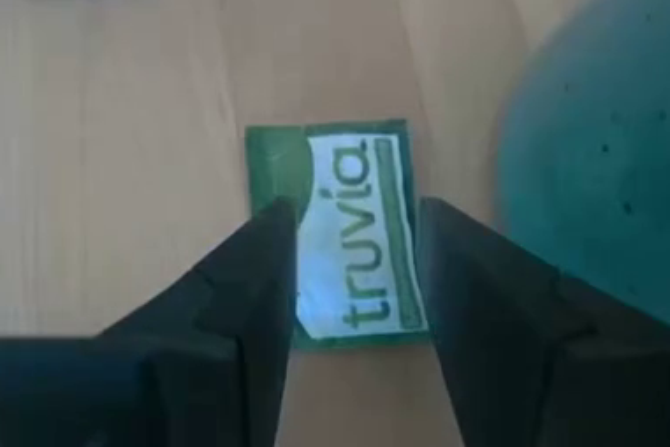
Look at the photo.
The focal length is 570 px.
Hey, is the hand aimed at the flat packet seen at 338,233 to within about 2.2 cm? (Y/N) Y
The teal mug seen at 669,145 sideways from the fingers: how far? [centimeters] Probably 4.0 cm right.
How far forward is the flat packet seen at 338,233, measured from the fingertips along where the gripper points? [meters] About 0.018 m along the axis.
